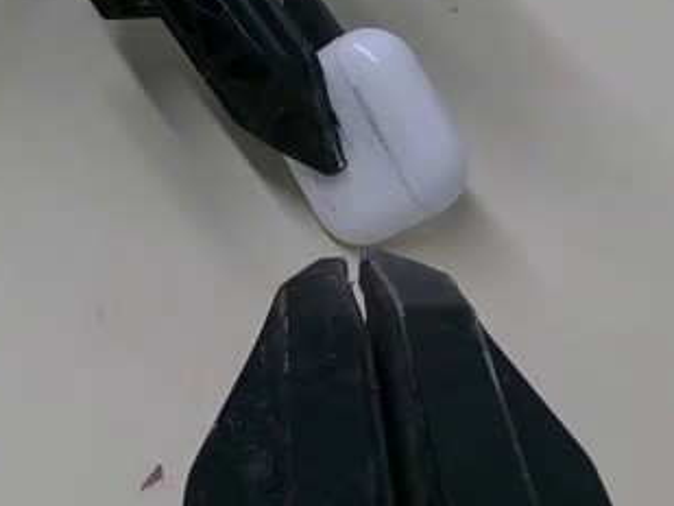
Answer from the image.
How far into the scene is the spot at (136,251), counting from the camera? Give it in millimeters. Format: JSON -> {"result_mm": 233}
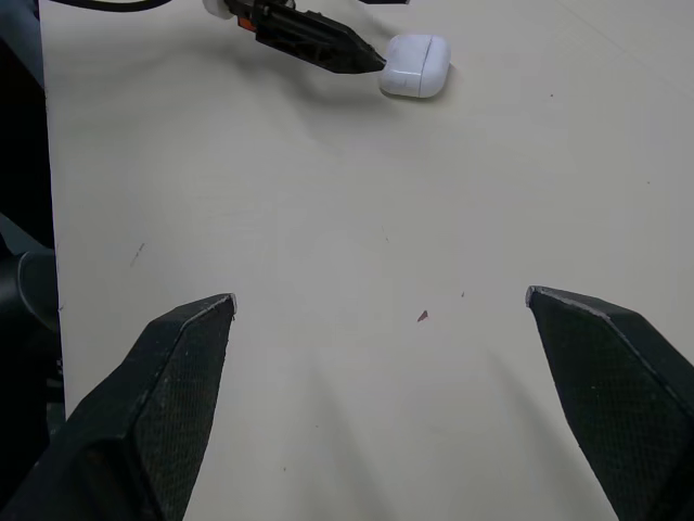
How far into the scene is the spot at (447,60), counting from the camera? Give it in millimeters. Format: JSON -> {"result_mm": 293}
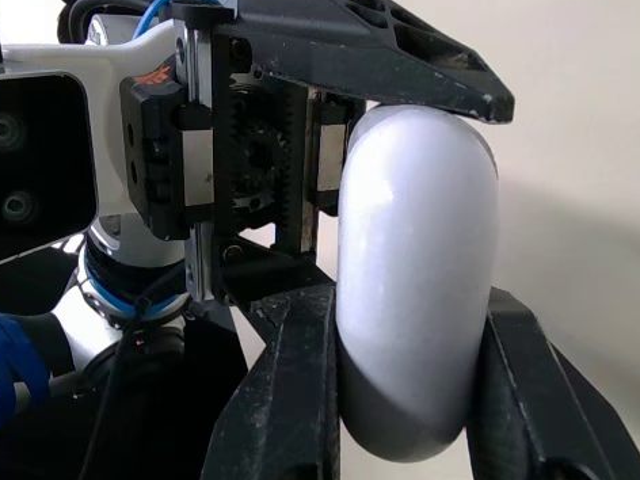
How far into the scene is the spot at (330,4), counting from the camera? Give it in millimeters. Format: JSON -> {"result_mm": 95}
